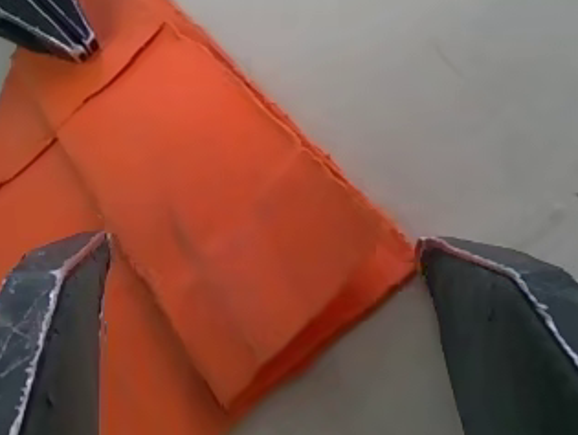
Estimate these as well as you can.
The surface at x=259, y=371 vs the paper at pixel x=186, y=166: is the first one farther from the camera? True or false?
false
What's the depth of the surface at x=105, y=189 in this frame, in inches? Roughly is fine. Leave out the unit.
5
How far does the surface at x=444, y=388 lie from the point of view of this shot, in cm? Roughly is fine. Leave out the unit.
10
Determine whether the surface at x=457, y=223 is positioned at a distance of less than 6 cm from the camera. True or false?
false
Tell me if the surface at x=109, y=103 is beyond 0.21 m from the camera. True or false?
false
